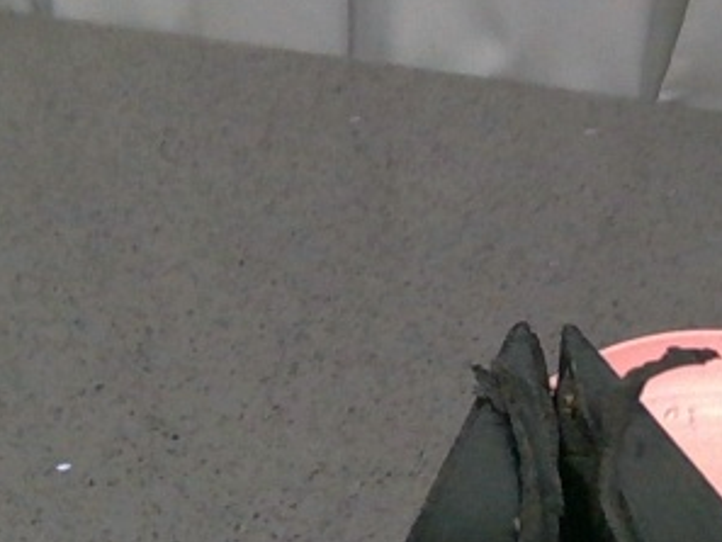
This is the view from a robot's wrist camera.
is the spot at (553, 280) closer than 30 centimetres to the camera No
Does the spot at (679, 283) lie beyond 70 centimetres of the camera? No
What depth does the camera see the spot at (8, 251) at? Around 49.3 centimetres
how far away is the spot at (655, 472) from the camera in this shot Around 7.6 centimetres
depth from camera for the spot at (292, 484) Around 39.1 centimetres
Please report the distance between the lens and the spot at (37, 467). Around 40.0 centimetres
